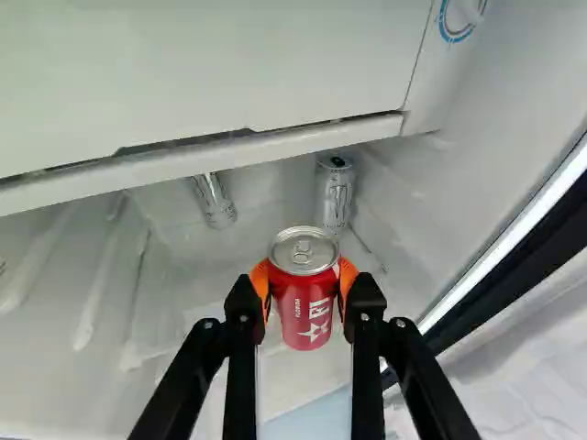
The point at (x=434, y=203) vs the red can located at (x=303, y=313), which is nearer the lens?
The red can located at (x=303, y=313).
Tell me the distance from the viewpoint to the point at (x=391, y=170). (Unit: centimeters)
I'd estimate 28.3cm.
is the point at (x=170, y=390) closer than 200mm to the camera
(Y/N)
Y
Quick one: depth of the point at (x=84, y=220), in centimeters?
It's about 27.3cm away.
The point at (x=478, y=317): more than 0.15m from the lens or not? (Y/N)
Y
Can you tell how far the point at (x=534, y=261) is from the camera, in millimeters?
172mm, roughly.
